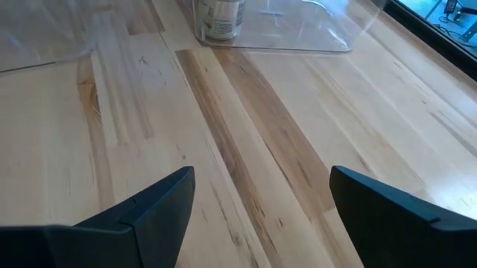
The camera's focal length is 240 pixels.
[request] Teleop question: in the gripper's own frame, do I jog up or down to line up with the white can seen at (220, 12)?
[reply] up
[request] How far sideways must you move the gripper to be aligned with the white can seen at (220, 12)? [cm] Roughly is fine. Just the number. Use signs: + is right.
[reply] -4
